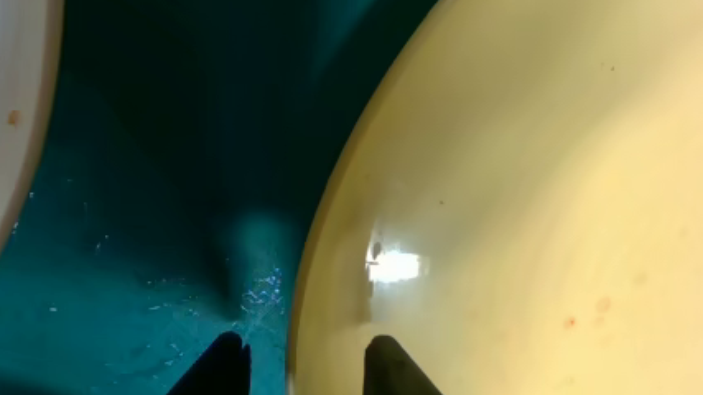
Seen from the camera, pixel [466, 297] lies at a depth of 10 centimeters.
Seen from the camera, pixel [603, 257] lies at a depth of 11 centimeters.
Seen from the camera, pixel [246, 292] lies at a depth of 10 centimeters.
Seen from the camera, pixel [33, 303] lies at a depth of 9 centimeters.
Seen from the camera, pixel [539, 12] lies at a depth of 8 centimeters.
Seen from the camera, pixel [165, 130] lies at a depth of 9 centimeters.
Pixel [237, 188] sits 9 centimeters from the camera.
